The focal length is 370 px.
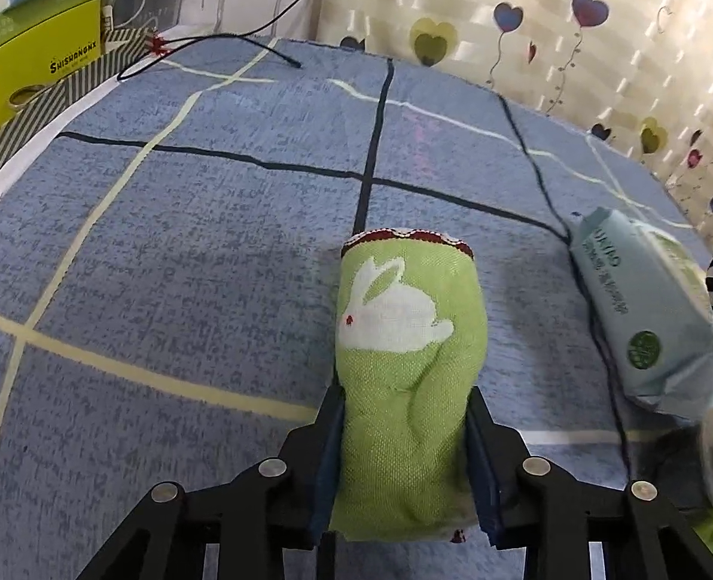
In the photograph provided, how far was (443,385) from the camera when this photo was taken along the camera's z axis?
105 millimetres

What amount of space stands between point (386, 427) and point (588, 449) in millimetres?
130

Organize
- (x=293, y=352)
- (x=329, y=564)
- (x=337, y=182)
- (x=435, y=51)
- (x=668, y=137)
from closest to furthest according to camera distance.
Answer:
1. (x=329, y=564)
2. (x=293, y=352)
3. (x=337, y=182)
4. (x=435, y=51)
5. (x=668, y=137)

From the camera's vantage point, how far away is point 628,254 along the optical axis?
0.19 metres

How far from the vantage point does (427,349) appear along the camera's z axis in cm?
11.3

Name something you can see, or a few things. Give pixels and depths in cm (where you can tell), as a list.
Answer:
- yellow-green box [14, 76]
- cream curtain [672, 22]
- blue bedspread [175, 273]: 16.8 cm
- green rolled cloth [408, 363]: 11.1 cm

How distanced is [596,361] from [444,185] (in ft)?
0.53

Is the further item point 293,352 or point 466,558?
point 293,352

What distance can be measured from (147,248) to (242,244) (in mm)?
54

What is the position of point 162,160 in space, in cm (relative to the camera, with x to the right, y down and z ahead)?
(-13.5, -8.9, 21.7)

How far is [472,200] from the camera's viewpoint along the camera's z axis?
0.836 feet

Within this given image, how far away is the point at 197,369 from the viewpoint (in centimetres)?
14.3

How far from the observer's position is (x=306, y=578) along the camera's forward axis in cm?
10.2

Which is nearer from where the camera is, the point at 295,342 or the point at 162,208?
the point at 295,342

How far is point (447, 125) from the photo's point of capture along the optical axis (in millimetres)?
332

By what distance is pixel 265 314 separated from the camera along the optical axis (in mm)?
166

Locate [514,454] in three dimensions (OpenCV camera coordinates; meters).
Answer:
(0.038, 0.041, 0.079)

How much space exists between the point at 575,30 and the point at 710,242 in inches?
27.75
